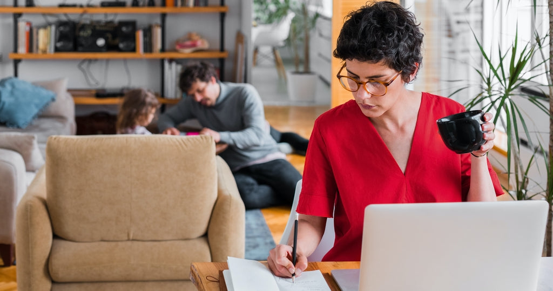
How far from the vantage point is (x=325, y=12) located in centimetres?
487

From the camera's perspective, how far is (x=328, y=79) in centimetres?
486

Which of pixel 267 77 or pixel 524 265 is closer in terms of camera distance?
pixel 524 265

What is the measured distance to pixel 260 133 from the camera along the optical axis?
12.5ft

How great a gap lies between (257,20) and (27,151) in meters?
2.99

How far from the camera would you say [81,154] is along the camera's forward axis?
2379 millimetres

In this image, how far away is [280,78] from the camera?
19.3 ft

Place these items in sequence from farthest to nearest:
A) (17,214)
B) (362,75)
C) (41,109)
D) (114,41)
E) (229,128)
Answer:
(114,41) → (41,109) → (229,128) → (17,214) → (362,75)

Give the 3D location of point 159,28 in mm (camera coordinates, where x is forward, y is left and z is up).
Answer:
(6051, 1116, 1113)

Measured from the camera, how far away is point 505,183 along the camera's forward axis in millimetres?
3197

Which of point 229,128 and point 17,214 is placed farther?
point 229,128

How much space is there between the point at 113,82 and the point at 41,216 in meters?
4.17

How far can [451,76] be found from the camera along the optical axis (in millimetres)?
4324

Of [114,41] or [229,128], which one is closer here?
[229,128]

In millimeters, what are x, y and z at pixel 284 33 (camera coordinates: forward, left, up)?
(5727, -70, 1010)

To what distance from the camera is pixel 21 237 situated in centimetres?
233

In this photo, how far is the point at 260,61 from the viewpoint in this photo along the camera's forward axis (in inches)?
230

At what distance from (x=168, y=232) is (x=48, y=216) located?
0.45 m

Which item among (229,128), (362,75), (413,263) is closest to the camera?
(413,263)

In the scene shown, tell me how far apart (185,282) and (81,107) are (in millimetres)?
4258

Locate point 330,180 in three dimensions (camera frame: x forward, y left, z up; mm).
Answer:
(1526, -129, -84)

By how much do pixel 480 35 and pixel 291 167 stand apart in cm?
157

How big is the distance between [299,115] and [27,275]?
12.5 ft
